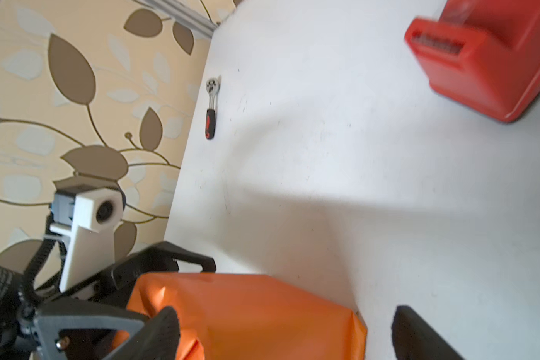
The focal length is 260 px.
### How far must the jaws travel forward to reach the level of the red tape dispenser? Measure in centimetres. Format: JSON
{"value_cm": 7.6}

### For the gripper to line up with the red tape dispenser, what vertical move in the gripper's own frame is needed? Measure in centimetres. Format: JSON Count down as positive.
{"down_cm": -10.0}

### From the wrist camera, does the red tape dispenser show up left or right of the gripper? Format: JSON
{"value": "right"}

